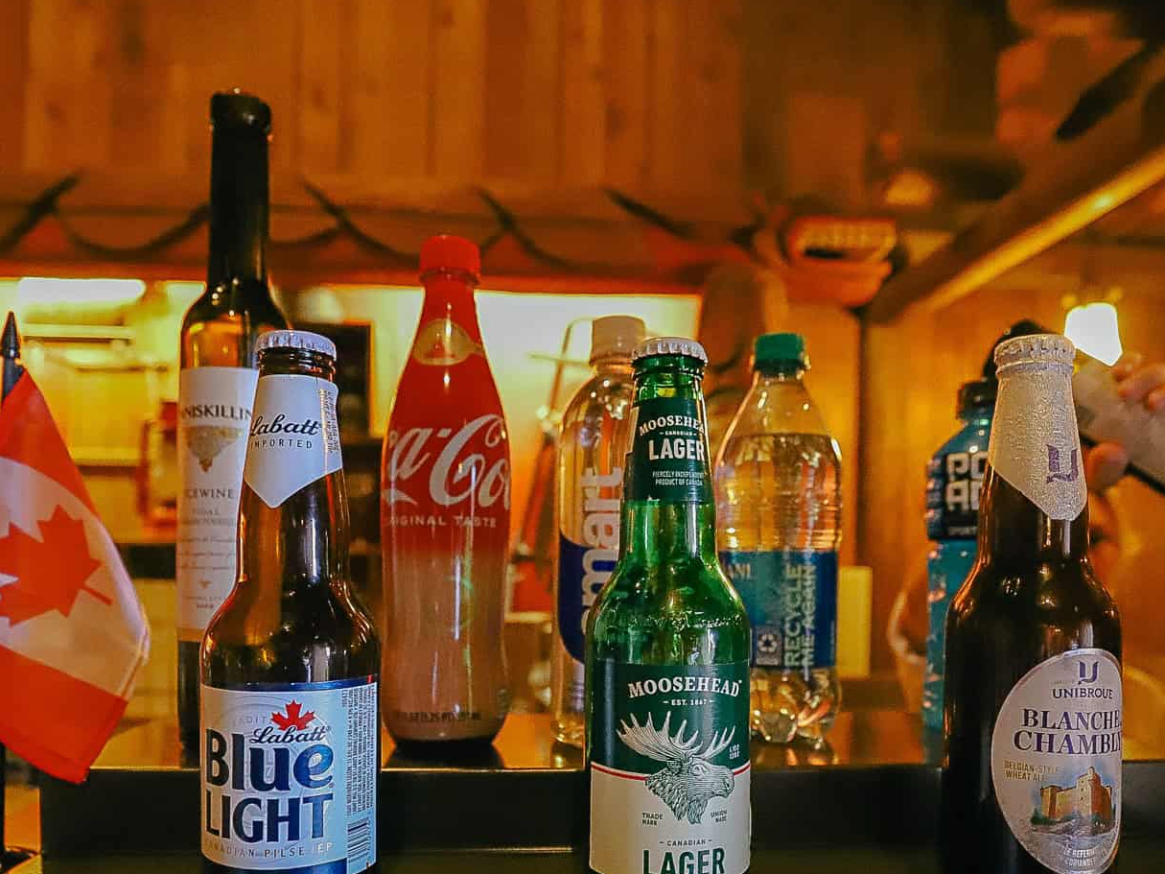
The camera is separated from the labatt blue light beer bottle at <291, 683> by 0.37 m.
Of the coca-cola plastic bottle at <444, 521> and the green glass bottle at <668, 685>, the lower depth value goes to the green glass bottle.
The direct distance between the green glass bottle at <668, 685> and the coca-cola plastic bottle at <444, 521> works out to 0.17 m.
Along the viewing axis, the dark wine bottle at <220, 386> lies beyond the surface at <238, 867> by 0.11 m.
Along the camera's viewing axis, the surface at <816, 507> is 0.62 m out.
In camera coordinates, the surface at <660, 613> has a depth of 0.39 m.
